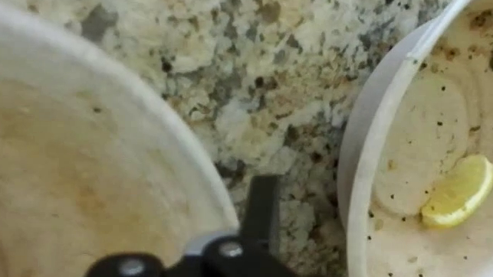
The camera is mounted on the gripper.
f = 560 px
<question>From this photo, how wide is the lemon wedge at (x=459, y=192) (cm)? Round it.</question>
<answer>3</answer>
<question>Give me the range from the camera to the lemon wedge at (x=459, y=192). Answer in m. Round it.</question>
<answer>0.32</answer>
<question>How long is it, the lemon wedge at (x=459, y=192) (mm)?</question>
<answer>52</answer>
